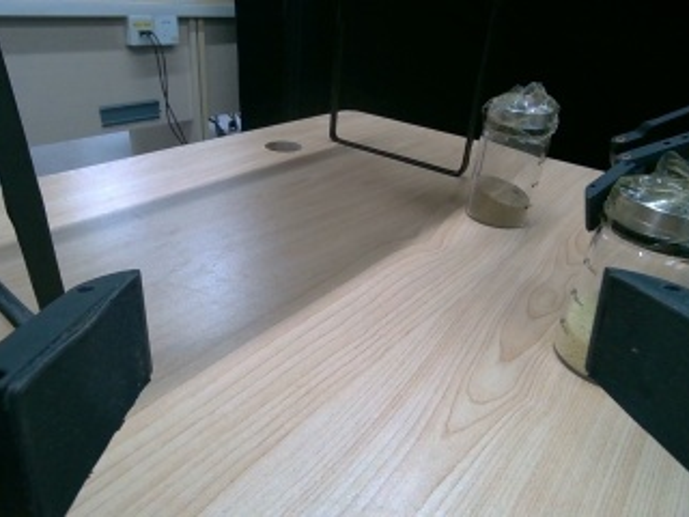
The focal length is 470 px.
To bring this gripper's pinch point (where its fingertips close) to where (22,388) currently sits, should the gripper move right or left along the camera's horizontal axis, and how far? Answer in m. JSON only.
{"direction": "left", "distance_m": 0.043}

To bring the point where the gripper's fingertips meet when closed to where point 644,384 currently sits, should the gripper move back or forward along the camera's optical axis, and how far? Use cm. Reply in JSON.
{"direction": "back", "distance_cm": 2.8}

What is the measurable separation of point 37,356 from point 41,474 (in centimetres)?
1.6

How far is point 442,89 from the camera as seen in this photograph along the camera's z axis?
129.5 centimetres

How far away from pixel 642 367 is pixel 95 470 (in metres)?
0.254

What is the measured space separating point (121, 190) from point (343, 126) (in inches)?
19.46

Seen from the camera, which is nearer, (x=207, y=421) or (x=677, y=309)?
(x=677, y=309)

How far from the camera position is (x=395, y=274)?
442mm

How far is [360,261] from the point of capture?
1.504 ft

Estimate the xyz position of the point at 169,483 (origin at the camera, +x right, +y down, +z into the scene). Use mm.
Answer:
(-91, 116, 235)

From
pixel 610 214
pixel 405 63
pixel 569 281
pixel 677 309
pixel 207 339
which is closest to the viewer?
pixel 677 309

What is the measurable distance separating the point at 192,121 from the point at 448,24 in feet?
3.647

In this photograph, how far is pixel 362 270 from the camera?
0.445 metres

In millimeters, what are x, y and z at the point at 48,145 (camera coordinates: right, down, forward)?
(-1016, -389, 1540)

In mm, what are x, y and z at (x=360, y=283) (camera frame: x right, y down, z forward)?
(14, 22, 424)

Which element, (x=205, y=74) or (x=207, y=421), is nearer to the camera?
(x=207, y=421)

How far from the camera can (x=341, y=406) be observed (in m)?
0.294

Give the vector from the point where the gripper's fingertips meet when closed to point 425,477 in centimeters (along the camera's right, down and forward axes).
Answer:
(4.1, 11.0, 14.1)

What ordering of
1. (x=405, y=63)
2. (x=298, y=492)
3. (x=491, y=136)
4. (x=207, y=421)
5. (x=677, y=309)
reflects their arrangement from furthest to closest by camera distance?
(x=405, y=63)
(x=491, y=136)
(x=207, y=421)
(x=298, y=492)
(x=677, y=309)

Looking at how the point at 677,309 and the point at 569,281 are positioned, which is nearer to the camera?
the point at 677,309

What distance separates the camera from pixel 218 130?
78.06 inches

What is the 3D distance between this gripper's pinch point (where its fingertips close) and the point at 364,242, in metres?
0.384

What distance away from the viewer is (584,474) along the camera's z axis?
0.874 feet

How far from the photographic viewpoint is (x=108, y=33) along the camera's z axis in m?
1.507

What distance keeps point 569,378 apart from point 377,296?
0.512 ft

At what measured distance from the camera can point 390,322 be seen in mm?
378

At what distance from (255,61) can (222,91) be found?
25.2 cm
